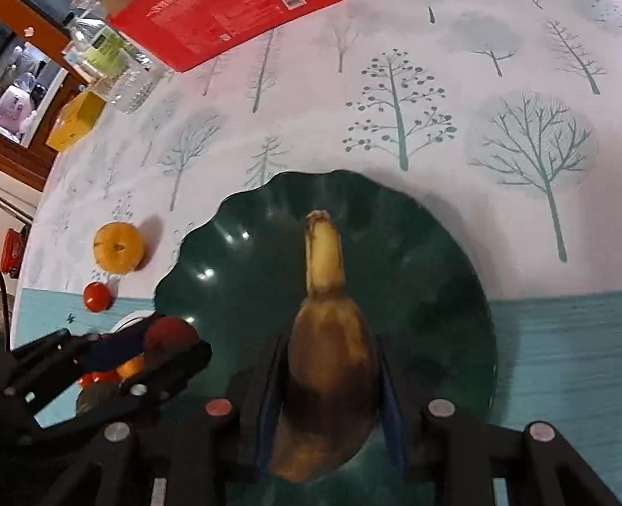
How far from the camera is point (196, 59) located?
39.4 cm

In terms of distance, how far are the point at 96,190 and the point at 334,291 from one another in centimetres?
47.1

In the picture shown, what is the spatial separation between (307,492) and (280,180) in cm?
19.8

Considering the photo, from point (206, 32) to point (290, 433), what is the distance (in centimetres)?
43.3

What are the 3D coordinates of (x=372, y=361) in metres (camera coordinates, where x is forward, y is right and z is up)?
(0.099, 0.019, -0.033)

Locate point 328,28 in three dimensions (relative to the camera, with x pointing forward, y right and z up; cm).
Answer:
(30.8, 1.6, 24.0)

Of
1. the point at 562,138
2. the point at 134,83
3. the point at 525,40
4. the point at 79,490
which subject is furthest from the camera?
the point at 134,83

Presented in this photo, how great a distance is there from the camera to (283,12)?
0.33 metres

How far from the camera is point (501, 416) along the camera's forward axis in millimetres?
147

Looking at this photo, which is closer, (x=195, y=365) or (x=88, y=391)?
(x=195, y=365)

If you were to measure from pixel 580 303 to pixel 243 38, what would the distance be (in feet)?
1.45

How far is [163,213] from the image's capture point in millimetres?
323

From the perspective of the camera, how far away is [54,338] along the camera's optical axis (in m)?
0.16

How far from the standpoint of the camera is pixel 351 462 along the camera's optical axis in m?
0.16

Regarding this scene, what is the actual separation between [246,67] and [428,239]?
11.95 inches

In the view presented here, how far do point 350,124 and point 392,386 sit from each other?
0.699ft

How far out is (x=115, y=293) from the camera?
0.33 m

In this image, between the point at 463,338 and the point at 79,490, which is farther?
the point at 463,338

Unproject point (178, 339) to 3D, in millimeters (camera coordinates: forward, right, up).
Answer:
(166, -70, -45)

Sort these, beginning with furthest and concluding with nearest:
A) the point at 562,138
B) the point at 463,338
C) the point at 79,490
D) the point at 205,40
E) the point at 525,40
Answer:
1. the point at 205,40
2. the point at 525,40
3. the point at 562,138
4. the point at 463,338
5. the point at 79,490

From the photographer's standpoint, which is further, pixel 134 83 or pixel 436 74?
pixel 134 83

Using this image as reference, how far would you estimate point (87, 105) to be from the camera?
52.5cm

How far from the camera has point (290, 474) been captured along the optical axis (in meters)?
0.11
